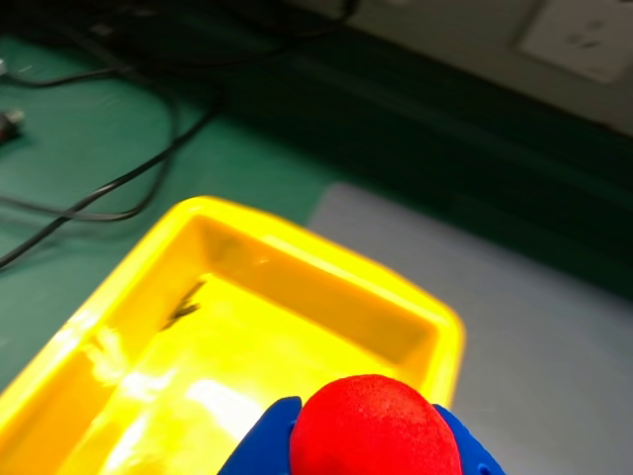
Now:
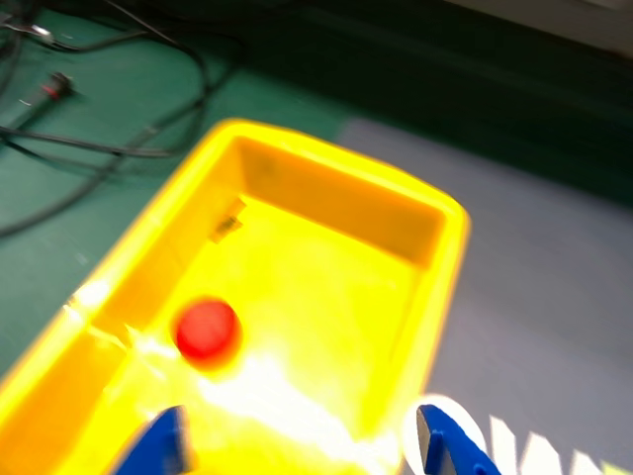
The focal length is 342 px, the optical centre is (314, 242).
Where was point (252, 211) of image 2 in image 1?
[212, 289]
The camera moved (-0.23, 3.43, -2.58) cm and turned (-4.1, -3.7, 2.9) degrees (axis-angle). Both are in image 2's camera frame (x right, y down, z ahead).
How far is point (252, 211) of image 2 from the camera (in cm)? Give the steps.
Same point in image 1: (212, 289)
Lens distortion: small
Without the rotation = (212, 289) rotated by (4.1, 3.7, -2.9) degrees = (238, 268)
Parallax in y = 268 - 211 = 57 px
Pixels from centre = 268 - 242 = 26 px
Depth = (focal length * move down - pixels from centre * move ahead) / parallax = (342 * 3.43 - 26 * (-2.58)) / 57 = (1173.06 - (-67.08)) / 57 = 1240.14 / 57 = 21.8 cm
